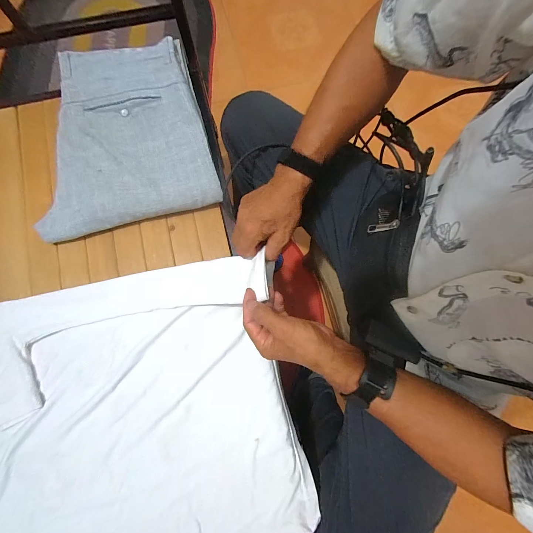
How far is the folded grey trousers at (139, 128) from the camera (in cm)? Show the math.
Endpoints: (113, 48), (112, 229)
True span ~ 31.9 cm
Apparent span = sqrt((113 - 112)**2 + (229 - 48)**2) = 181 px
Focal length ~ 260 px
Distance from the camera = focal length * true span / apparent span = 260 * 31.9 / 181 = 45.8 cm
